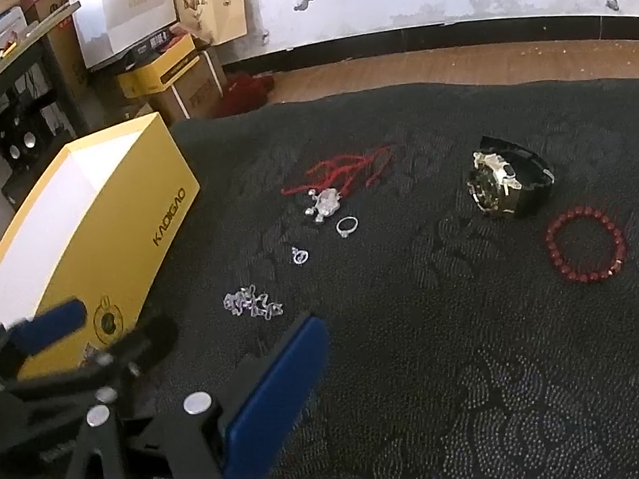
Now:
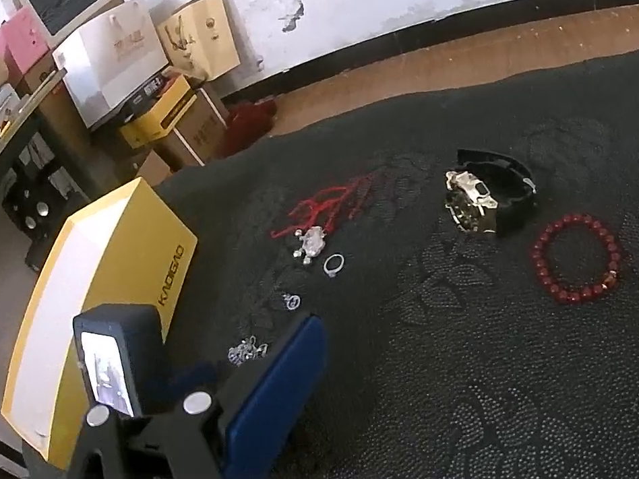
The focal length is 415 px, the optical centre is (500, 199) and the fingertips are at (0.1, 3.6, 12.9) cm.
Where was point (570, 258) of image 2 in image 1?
[579, 245]
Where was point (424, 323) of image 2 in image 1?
[436, 288]
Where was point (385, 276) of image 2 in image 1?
[398, 242]
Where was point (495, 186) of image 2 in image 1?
[518, 171]
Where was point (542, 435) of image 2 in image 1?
[546, 401]
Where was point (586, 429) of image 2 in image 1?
[587, 398]
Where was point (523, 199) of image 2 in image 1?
[543, 186]
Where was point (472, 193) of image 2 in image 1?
[499, 173]
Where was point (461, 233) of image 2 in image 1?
[478, 211]
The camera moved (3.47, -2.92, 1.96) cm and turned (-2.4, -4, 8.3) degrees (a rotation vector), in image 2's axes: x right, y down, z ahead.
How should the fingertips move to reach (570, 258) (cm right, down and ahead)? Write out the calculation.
Match in image 1: (579, 245)
Lens distortion: small
With the camera's turn undone = (579, 245) rotated by (2.4, 4, -8.3) degrees = (614, 214)
Shift in x = 614 - 570 = 44 px
Pixels from centre = 614 - 500 = 114 px
Depth = (focal length · move right - pixels from centre · move ahead) / shift = (415 · 3.47 - 114 · 1.96) / 44 = (1440.05 - 223.44) / 44 = 1216.61 / 44 = 27.7 cm
Right of the camera = (x - centre x) · depth / focal length = (570 - 500) · 27.7 / 415 = 4.7 cm
Down from the camera = (y - centre y) · depth / focal length = (258 - 199) · 27.7 / 415 = 3.9 cm
Offset = (right, down, depth) - fingertips = (4.7, 3.9, 27.7) - (0.1, 3.6, 12.9) = (4.6, 0.3, 14.8) cm
Between the fingers? no
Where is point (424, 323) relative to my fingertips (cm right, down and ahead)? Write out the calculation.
Match in image 1: (436, 288)
Lens distortion: small
With the camera's turn undone = (436, 288) rotated by (2.4, 4, -8.3) degrees = (478, 276)
Shift in x = 478 - 424 = 54 px
Pixels from centre = 478 - 500 = -22 px
Depth = (focal length · move right - pixels from centre · move ahead) / shift = (415 · 3.47 - (-22) · 1.96) / 54 = (1440.05 - (-43.12)) / 54 = 1483.17 / 54 = 27.5 cm
Right of the camera ≈ -5.2 cm
Down from the camera ≈ 8.6 cm
Offset = (right, down, depth) - fingertips = (-5.2, 8.6, 27.5) - (0.1, 3.6, 12.9) = (-5.3, 5.0, 14.6) cm
Between the fingers? no
